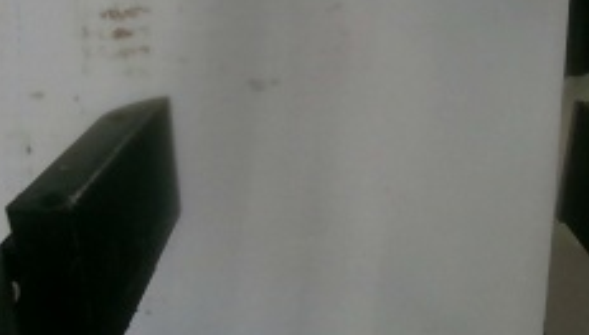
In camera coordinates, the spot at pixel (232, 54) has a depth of 297 mm.
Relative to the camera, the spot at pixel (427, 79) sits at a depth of 288 mm.
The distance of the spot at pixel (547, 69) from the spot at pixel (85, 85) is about 251 mm.
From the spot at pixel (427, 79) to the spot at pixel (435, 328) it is 136 mm.
